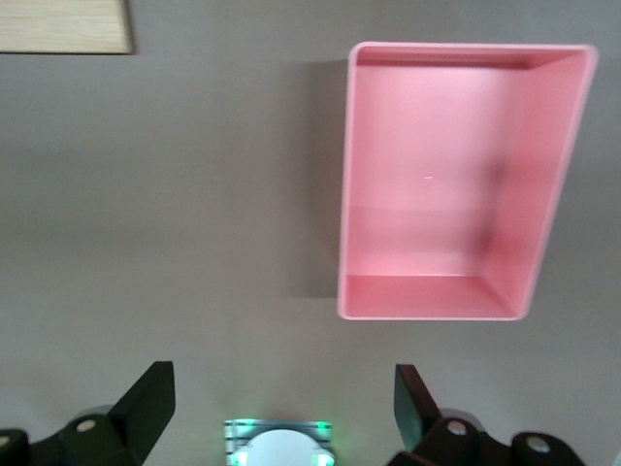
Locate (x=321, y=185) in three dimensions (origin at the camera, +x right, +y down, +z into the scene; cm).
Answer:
(1.2, -6.7, 51.7)

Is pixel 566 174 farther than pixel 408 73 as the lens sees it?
Yes

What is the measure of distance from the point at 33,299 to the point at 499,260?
0.712 m

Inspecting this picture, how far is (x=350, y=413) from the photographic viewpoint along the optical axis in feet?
2.237

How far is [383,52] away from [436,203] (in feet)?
0.722

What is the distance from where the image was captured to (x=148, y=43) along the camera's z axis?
1.472 ft

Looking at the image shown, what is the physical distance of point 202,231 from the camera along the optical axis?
1.781ft

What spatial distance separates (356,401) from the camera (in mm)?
670

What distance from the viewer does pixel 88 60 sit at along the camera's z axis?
45.6 cm

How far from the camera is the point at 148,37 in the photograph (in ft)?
1.464

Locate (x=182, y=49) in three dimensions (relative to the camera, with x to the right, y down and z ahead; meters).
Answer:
(-0.157, -0.224, 0.452)

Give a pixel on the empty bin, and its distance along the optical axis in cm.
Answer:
(437, 175), 51.2 cm

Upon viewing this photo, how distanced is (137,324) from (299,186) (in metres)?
0.351

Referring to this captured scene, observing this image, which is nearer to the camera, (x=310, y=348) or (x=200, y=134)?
(x=200, y=134)

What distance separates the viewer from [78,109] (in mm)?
477

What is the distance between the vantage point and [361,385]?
0.656 m

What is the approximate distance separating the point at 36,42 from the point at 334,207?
41.3 centimetres

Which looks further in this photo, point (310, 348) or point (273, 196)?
point (310, 348)
